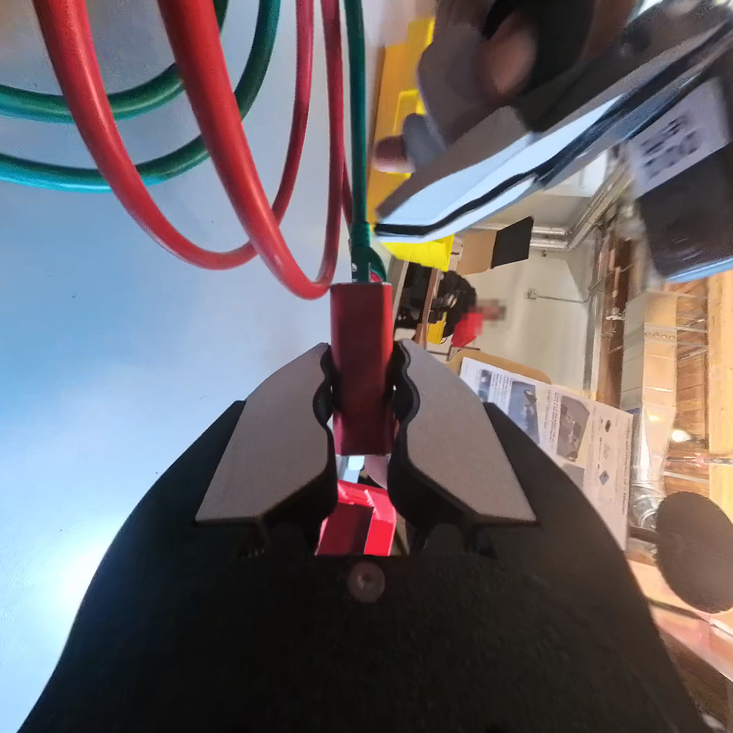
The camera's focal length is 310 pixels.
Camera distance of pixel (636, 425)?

It's roughly 277 cm from the lens.

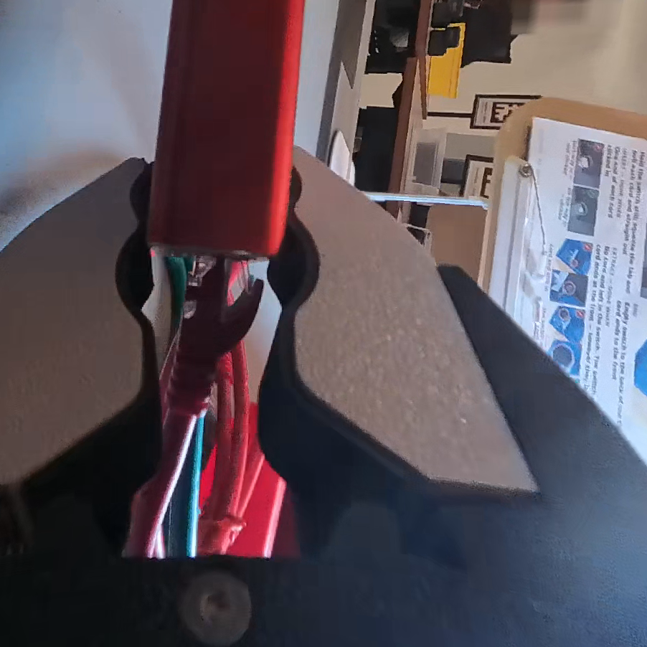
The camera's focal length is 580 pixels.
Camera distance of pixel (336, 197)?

It's roughly 11 cm from the lens.

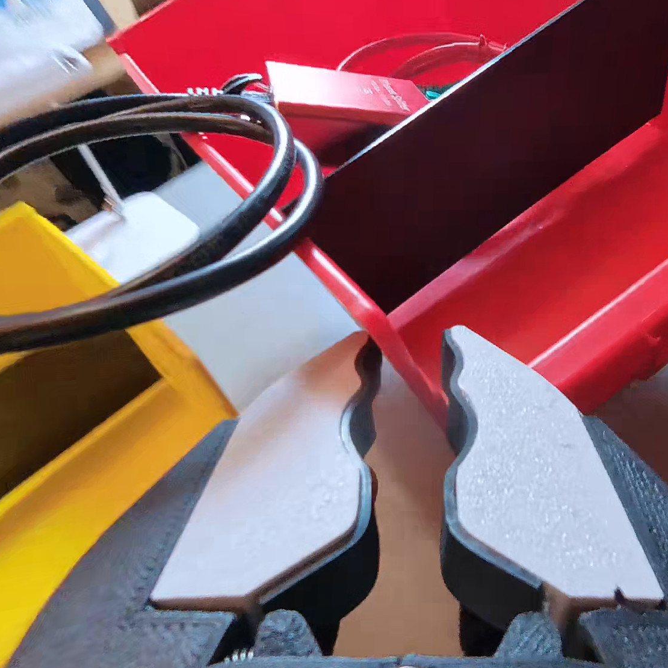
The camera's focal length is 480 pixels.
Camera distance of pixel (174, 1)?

It's roughly 28 cm from the lens.

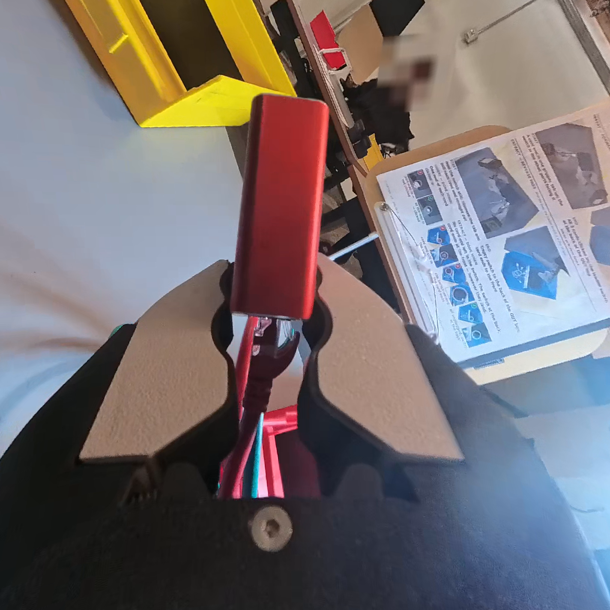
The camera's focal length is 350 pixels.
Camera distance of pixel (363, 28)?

It's roughly 183 cm from the lens.

